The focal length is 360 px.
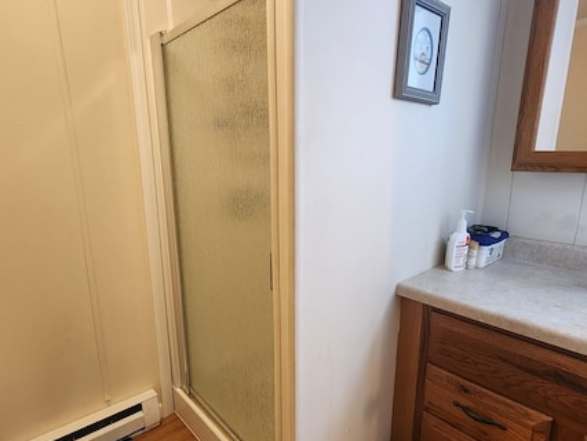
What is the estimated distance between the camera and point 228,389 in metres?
1.43

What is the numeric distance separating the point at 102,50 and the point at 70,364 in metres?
1.28

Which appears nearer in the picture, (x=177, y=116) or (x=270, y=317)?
(x=270, y=317)

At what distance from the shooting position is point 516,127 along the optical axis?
1.40m

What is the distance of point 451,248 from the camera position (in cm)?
126

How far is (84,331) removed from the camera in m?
1.42

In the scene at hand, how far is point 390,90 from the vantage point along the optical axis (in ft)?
3.23

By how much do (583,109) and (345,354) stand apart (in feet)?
3.56

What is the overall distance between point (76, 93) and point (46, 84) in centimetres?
10

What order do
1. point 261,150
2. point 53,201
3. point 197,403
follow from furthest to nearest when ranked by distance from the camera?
point 197,403
point 53,201
point 261,150

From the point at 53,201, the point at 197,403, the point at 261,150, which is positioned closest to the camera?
the point at 261,150

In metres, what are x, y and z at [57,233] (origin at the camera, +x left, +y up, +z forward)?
(0.92, -0.05, 1.31)

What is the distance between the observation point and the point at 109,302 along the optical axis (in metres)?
1.48

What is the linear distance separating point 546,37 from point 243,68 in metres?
0.99

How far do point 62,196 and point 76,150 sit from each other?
0.18 m

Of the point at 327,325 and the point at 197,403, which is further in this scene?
the point at 197,403

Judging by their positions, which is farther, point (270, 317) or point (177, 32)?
point (177, 32)

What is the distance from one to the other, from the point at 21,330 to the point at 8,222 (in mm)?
417

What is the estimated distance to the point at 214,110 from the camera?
4.08 feet

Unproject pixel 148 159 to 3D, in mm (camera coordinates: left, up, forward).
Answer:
(627, 255, 1491)

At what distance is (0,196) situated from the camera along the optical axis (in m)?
1.17

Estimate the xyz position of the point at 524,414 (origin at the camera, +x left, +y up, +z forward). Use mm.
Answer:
(-583, -500, 936)

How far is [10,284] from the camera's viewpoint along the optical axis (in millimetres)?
1215
